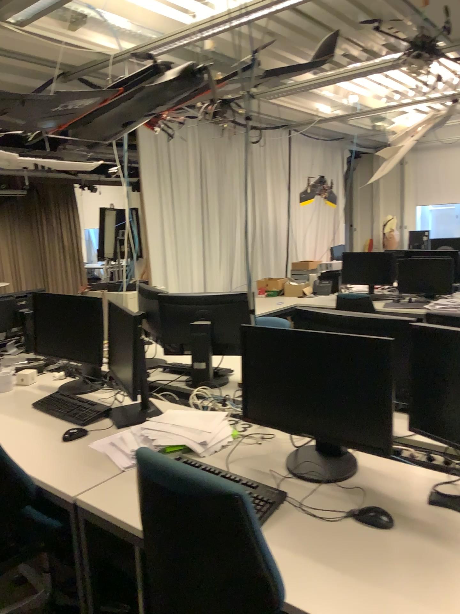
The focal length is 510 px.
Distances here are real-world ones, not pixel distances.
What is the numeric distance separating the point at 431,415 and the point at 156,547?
879 mm

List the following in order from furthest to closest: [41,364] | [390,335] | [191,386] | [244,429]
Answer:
[41,364] → [191,386] → [244,429] → [390,335]

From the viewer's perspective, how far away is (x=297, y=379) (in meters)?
1.73

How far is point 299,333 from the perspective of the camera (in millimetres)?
1725

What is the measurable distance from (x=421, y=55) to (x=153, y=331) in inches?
77.7

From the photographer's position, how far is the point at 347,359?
5.27 ft

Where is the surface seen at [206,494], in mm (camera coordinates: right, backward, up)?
(-48, -1061, -404)

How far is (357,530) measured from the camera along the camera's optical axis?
4.52ft

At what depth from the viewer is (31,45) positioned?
3398 millimetres

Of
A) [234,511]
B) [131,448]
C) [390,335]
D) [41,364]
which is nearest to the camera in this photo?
[234,511]

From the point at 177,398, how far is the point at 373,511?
4.24ft

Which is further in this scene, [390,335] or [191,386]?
[191,386]

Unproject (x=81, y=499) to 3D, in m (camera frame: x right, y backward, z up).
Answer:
(-0.47, -1.64, -0.64)

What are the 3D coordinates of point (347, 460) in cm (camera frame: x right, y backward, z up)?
(41, -175, -55)

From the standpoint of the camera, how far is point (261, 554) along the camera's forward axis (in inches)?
42.1

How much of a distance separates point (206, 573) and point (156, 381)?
67.6 inches

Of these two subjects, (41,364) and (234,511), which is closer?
(234,511)

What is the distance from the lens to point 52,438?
6.86 feet

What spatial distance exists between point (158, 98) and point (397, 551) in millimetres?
1708

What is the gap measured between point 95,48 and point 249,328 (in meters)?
2.82

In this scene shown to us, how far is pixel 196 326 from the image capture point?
276cm

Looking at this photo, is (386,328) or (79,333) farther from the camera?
(79,333)

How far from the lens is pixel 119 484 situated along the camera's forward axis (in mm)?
1696
